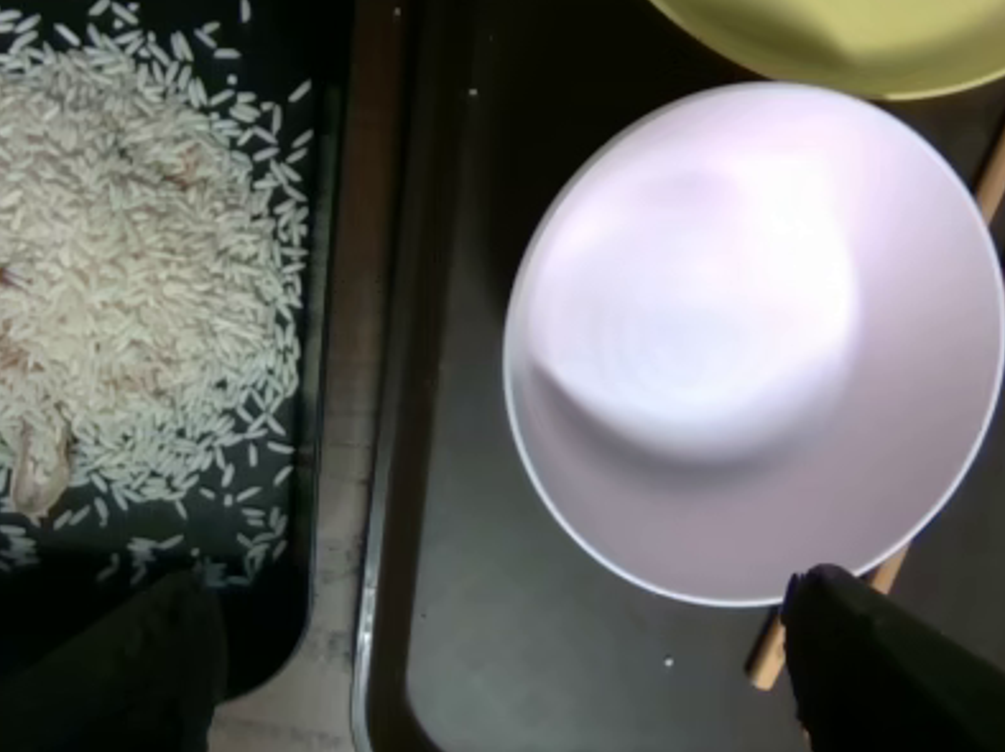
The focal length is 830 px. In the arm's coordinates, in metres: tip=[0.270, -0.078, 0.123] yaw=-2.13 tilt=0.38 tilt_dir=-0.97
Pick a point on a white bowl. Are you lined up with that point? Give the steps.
White bowl: pixel (756, 332)
Where the gripper would land: (419, 391)
Gap right in the image ≈ 0.094 m
Gap up in the image ≈ 0.015 m
Image right, in the arm's axes = (cos(yaw), sin(yaw)) = (cos(-2.13), sin(-2.13)) = (-0.531, -0.848)
Image up, in the arm's axes = (-sin(yaw), cos(yaw)) = (0.848, -0.531)
Move = gap right × image right + gap up × image up = 0.094 × (-0.531, -0.848) + 0.015 × (0.848, -0.531) = (-0.037, -0.088) m
New position = tip + move = (0.270, -0.078) + (-0.037, -0.088) = (0.233, -0.166) m
Length of the move = √((-0.037)² + (-0.088)²) = 0.095 m
Lined up (within 0.02 m)? 0.095 ≥ 0.02, so no
